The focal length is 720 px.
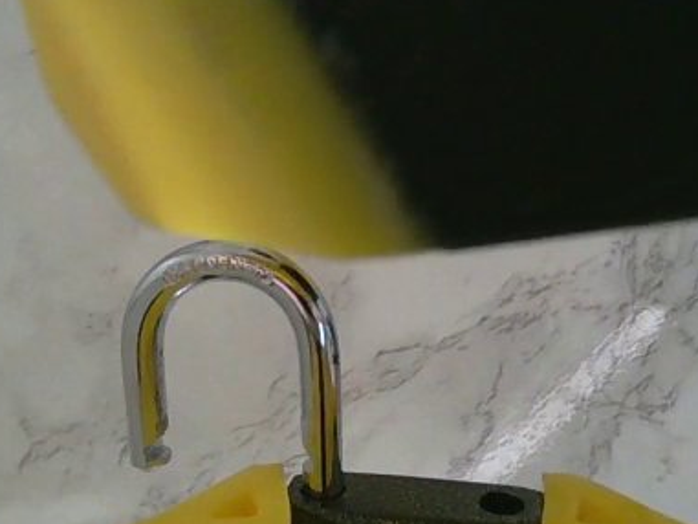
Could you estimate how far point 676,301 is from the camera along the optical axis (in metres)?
0.208

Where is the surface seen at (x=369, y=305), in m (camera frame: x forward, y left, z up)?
(0.197, -0.006, -0.012)

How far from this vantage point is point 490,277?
201 millimetres

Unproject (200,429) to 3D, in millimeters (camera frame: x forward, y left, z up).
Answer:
(191, 39, -44)

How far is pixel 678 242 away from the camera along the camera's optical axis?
8.21 inches

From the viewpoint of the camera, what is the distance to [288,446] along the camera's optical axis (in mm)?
194

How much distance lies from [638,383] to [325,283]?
0.098 meters

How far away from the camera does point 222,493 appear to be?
0.084 meters

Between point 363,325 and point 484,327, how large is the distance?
3.5 centimetres

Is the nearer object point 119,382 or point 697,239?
point 119,382

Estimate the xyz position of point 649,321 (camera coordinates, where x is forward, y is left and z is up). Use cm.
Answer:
(20.7, -9.0, -1.8)

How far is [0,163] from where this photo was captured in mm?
187

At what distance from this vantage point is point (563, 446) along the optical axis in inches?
7.98

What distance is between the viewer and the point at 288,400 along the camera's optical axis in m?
0.194

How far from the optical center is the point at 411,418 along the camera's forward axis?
0.198m

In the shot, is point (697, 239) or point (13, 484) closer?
point (13, 484)

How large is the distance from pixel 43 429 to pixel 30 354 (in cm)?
1.9

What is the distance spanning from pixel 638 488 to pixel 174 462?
0.134 metres

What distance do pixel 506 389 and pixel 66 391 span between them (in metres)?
0.117

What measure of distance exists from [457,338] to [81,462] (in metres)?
0.104
